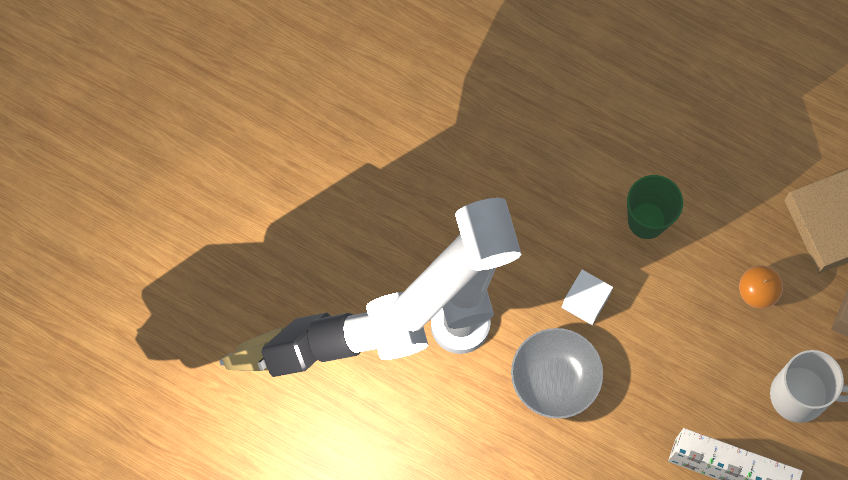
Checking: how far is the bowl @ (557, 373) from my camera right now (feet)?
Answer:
Roughly 10.1 ft from the viewpoint.
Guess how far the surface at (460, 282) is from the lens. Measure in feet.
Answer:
Approximately 8.8 ft.
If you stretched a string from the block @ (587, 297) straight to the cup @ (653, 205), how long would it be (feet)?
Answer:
~0.7 ft
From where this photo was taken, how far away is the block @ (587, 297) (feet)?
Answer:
I'd estimate 10.1 ft.
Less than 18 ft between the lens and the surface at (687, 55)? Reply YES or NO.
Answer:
YES.
